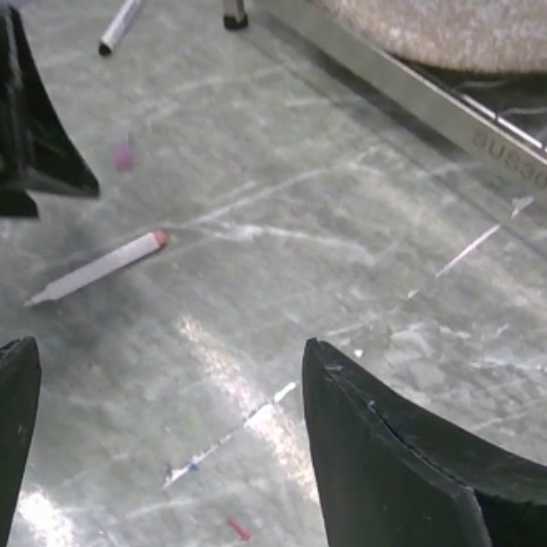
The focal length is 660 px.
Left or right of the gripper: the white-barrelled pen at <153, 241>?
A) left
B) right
A
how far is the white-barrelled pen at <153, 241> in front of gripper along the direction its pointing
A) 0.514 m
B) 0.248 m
B
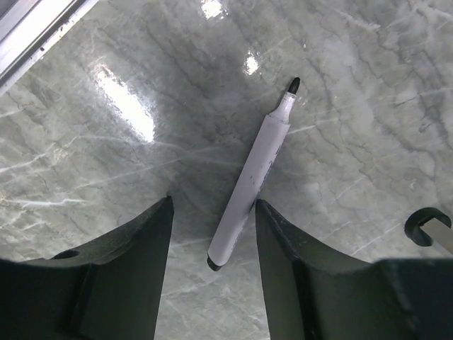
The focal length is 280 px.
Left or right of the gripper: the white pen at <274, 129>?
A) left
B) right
B
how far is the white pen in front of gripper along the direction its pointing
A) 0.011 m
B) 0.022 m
B
